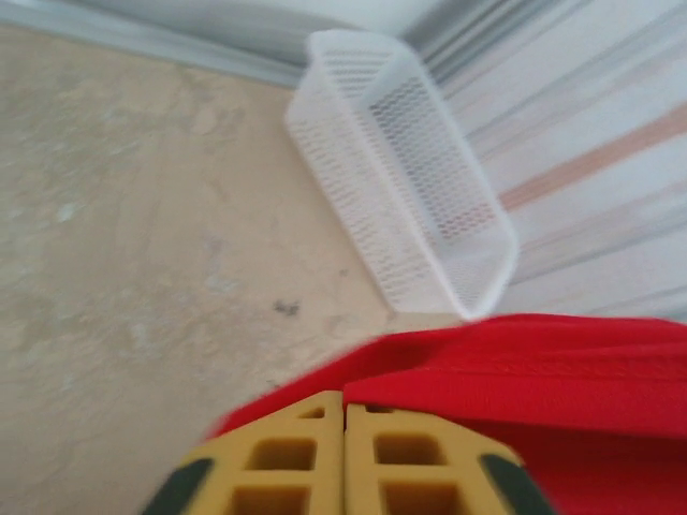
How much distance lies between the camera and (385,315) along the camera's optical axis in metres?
0.505

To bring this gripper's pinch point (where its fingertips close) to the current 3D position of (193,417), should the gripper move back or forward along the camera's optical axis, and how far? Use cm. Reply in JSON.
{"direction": "forward", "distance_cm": 20.9}

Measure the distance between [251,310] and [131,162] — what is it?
0.522 ft

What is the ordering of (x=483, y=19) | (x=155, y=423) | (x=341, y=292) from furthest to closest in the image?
(x=483, y=19) → (x=341, y=292) → (x=155, y=423)

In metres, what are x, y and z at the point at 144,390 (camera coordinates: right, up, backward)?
(-0.134, -0.093, -0.286)

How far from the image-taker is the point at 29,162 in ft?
0.942

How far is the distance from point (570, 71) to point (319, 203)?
393mm

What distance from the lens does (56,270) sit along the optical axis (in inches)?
10.81

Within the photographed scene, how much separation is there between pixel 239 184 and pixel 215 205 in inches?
1.66

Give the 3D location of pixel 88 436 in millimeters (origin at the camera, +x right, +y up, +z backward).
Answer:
(-154, -111, -254)

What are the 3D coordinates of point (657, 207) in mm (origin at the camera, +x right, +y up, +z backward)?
(404, 60, -525)

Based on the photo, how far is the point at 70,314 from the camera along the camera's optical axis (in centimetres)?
27.1

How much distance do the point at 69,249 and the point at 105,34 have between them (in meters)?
0.213

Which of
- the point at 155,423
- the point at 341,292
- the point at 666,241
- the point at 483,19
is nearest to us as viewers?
the point at 155,423

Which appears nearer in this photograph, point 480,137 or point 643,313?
point 643,313

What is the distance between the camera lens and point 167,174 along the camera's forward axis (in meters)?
0.363

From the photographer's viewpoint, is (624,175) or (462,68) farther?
(462,68)

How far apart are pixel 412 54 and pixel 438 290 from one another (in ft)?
1.178

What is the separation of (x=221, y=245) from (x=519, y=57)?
509mm

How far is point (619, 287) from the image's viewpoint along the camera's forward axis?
1.839ft

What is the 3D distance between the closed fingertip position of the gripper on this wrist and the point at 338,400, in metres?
0.011

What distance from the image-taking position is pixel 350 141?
420mm

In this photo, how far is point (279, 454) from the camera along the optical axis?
72 mm

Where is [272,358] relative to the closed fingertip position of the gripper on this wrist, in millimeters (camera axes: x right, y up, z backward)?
(-60, -57, -275)

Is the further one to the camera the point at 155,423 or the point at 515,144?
the point at 515,144

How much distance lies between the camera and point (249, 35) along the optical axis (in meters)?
0.549

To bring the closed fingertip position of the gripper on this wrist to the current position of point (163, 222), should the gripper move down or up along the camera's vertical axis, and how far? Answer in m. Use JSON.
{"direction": "up", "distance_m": 0.061}
